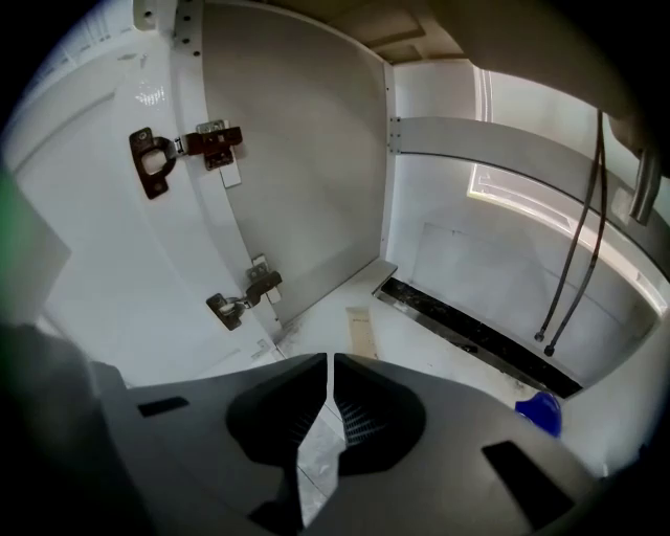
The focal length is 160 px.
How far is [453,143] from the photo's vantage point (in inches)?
9.10

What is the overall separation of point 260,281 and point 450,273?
502 mm

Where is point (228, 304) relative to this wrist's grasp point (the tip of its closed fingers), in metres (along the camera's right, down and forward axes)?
(-0.126, -0.013, 0.074)

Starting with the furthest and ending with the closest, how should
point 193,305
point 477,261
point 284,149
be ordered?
point 477,261, point 284,149, point 193,305

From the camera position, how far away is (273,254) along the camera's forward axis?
0.231 metres

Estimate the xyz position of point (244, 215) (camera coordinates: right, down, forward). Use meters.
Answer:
(-0.110, -0.072, 0.176)

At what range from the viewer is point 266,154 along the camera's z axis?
0.525ft

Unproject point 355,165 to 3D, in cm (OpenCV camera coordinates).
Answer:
(4.3, -20.7, 27.2)

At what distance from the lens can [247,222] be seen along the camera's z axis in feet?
0.599

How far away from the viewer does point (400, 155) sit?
1.077 ft

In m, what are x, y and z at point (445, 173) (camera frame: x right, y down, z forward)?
(0.273, -0.242, 0.301)

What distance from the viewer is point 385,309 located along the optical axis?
333mm

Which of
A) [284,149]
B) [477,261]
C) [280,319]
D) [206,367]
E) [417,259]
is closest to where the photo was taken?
[284,149]

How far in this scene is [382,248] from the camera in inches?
19.57

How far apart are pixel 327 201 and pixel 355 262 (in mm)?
190

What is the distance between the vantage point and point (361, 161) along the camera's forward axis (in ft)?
0.914

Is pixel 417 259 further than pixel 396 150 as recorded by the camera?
Yes

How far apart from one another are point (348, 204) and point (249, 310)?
259 millimetres

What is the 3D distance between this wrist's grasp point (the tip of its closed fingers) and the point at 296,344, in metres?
0.201

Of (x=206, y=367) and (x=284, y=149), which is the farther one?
(x=206, y=367)

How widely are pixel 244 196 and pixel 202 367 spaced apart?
26.3 centimetres

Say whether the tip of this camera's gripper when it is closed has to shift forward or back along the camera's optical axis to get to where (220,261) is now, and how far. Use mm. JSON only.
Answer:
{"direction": "forward", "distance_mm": 49}

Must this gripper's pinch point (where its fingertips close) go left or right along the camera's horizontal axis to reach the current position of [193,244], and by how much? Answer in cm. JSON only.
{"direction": "left", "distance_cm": 13.3}

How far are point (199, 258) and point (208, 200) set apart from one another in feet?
0.197

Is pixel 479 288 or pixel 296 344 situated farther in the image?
pixel 479 288

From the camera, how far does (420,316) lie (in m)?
0.553

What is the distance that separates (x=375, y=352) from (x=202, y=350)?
27.8 centimetres
